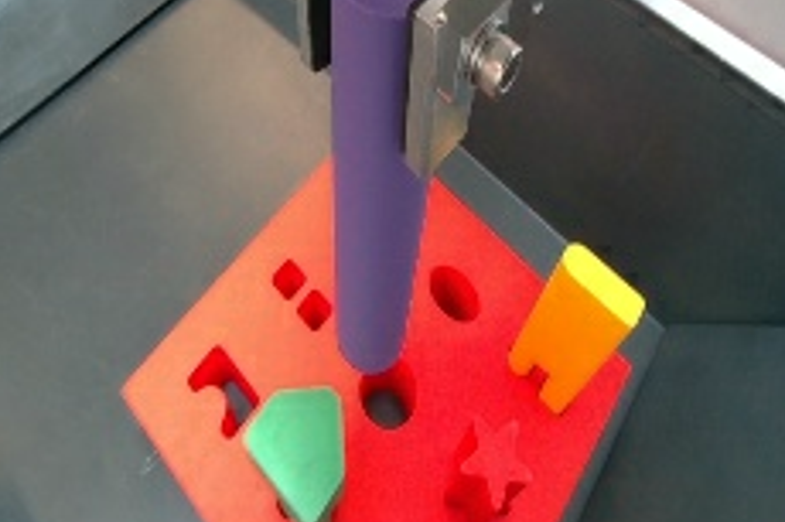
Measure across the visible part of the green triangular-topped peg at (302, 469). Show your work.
True size ~ 3.3 cm
Edges: (261, 469), (343, 469)
Size in the image = 343 - 261 = 82 px
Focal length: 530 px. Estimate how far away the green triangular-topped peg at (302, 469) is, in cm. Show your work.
Distance = focal length * true size / size in the image = 530 * 3.3 / 82 = 21.3 cm
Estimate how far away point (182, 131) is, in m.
0.476
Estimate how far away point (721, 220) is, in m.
0.344
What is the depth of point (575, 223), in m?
0.429
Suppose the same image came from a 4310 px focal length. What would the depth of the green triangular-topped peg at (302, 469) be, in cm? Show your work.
Distance = focal length * true size / size in the image = 4310 * 3.3 / 82 = 173.5 cm
